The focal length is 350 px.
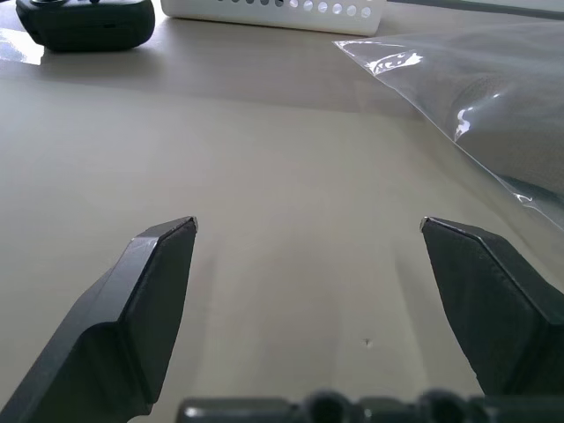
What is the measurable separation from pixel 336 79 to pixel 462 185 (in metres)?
0.127

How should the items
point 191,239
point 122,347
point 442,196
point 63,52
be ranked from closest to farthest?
point 122,347, point 191,239, point 442,196, point 63,52

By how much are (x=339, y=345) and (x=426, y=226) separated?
47 mm

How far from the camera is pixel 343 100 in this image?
23.4cm

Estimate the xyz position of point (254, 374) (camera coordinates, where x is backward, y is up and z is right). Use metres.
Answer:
(-0.104, -0.049, -0.008)

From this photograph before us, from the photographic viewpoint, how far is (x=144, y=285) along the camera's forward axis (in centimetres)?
6.6

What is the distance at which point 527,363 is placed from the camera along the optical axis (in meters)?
0.062

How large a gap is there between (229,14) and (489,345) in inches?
13.75

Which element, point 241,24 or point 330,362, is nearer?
point 330,362

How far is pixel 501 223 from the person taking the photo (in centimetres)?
15.9

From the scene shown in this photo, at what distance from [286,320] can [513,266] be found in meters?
0.071

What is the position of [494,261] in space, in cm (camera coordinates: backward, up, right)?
(-7.1, -1.0, 4.4)

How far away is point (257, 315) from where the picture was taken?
0.388ft

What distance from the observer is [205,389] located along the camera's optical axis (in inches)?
3.93

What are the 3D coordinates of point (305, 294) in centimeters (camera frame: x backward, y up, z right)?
(-12.5, -2.9, 0.8)

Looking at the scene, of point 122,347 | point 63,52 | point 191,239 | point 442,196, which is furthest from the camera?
point 63,52

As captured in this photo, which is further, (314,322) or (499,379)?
(314,322)

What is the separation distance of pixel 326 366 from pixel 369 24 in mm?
323

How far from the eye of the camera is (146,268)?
6.9cm

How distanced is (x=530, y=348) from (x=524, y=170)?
0.135 m

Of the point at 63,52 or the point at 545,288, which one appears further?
the point at 63,52

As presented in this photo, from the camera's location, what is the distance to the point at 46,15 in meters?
0.237

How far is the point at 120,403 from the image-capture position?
6.4 cm
